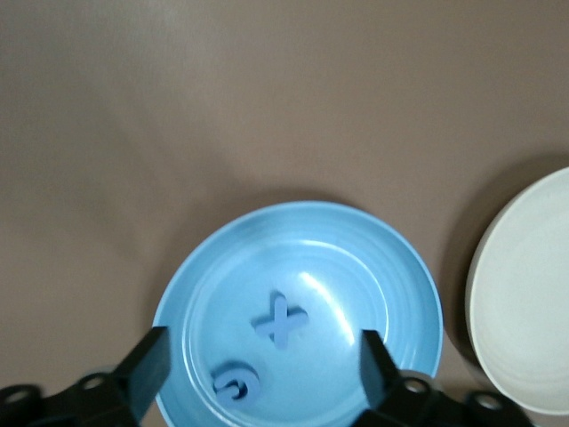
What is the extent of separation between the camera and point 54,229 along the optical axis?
0.213 metres

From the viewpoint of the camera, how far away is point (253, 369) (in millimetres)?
241

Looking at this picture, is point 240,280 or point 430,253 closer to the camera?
point 240,280

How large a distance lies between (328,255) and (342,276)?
0.063ft

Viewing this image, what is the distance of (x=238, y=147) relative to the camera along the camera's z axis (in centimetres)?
22.6

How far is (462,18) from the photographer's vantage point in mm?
241

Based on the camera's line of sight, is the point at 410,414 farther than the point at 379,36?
No

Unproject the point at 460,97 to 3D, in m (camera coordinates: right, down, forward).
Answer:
(0.126, -0.087, 0.248)

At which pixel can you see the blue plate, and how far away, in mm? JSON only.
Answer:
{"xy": [400, 285], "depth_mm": 245}

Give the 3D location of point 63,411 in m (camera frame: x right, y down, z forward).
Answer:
(-0.066, 0.057, 0.101)

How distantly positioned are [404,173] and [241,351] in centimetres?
17.1

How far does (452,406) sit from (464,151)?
0.660ft

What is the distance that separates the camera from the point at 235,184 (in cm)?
22.8

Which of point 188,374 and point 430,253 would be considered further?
point 430,253

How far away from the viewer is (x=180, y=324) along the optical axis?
0.219 meters

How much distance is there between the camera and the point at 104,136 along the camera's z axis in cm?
21.1

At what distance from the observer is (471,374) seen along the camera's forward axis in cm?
28.1
